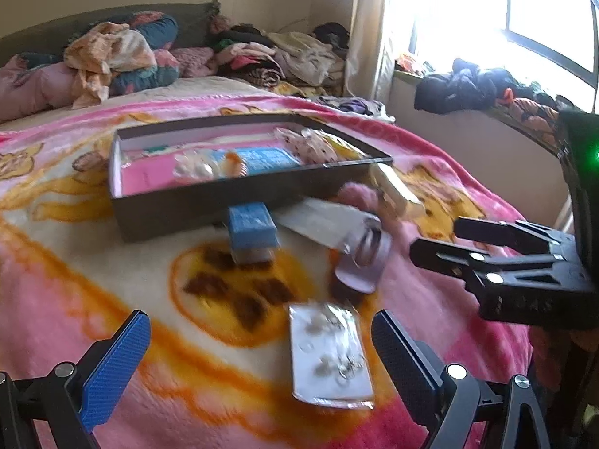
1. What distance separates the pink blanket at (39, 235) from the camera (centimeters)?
approx. 18.8 cm
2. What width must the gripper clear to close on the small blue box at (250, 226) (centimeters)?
approx. 3.1 cm
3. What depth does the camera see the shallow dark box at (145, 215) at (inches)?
approx. 7.5 in
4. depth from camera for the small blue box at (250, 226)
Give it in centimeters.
approx. 18.0 cm
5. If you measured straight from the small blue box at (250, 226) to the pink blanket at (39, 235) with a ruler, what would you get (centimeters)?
approx. 19.3 cm
